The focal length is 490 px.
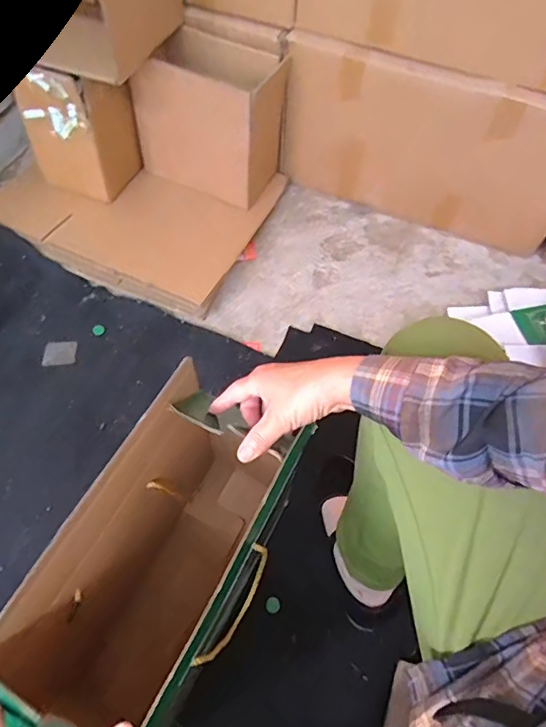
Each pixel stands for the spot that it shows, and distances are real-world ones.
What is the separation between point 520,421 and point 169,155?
91.5cm

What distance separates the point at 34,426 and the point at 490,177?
971 mm

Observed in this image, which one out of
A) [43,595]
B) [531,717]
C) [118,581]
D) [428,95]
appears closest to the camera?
[531,717]

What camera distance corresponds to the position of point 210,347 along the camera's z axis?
922mm

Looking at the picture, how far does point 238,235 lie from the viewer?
1.056 metres

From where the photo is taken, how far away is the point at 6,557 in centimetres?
74.1

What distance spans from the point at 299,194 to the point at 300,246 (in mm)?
152

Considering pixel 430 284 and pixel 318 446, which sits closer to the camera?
pixel 318 446

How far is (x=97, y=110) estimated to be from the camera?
0.881 m

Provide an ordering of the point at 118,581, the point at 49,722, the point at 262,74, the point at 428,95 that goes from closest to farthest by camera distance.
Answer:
1. the point at 49,722
2. the point at 118,581
3. the point at 428,95
4. the point at 262,74

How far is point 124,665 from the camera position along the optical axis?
64.1cm

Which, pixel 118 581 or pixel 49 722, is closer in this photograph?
pixel 49 722

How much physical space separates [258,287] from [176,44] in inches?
19.76

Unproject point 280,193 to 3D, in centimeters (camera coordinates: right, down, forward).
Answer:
(1.7, -38.4, 110.1)

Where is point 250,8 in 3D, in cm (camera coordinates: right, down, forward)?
(-4.2, -66.3, 91.1)

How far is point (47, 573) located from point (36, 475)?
0.388 m

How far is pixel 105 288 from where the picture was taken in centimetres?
97.4

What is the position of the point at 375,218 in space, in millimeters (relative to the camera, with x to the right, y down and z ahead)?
(233, -329, 1107)

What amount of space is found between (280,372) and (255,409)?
0.073m

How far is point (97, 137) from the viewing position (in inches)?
35.85

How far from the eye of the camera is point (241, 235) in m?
1.052

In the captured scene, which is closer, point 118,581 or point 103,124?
point 118,581

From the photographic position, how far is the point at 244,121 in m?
0.875
